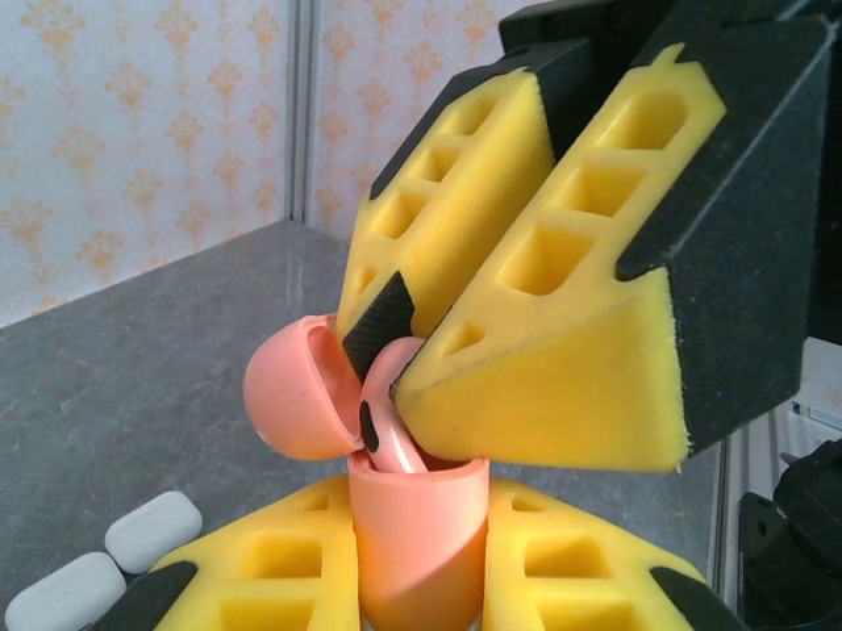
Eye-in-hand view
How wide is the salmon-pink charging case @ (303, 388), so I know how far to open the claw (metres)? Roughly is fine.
Around 0.02m, I'd say.
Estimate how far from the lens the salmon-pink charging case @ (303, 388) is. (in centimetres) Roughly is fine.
Around 7cm.
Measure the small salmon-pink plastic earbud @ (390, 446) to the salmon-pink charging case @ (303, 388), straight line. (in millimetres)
Approximately 15mm.
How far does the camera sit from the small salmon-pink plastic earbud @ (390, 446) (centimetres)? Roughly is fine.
Around 7cm.
